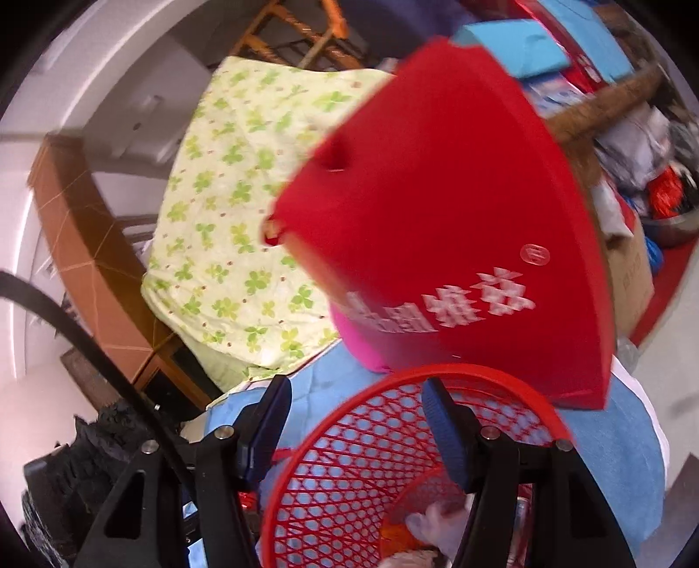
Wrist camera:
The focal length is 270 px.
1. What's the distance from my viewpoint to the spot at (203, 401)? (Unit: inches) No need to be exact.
42 inches
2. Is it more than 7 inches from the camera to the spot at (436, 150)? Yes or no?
no
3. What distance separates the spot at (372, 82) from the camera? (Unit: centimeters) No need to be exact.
43 centimeters
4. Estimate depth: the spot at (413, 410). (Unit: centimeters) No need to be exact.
24 centimeters
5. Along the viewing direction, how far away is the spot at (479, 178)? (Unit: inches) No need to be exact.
5 inches
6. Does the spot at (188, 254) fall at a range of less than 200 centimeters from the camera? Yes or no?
yes
